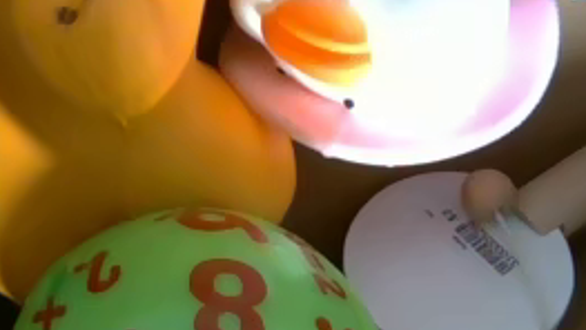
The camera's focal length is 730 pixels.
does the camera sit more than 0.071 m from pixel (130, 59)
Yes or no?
yes
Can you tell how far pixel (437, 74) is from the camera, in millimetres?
128
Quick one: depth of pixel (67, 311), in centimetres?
10.1
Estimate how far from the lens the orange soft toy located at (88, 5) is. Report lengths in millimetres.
104
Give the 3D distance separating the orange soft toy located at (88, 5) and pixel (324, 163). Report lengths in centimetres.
9.6
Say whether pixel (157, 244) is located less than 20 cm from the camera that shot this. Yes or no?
yes
